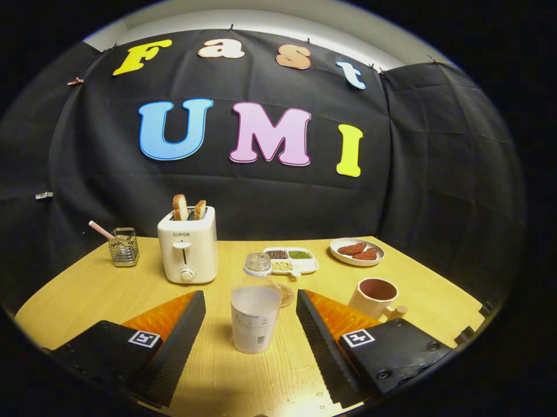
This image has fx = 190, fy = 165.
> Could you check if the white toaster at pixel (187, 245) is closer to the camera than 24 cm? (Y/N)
N
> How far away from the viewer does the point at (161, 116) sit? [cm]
approximately 54.7 cm
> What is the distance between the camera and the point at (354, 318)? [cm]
approximately 9.1 cm
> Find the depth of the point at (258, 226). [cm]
approximately 76.1 cm
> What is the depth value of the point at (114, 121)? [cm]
approximately 46.3 cm
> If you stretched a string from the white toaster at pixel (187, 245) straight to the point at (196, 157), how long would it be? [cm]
approximately 45.1 cm
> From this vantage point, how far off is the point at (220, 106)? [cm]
approximately 62.5 cm
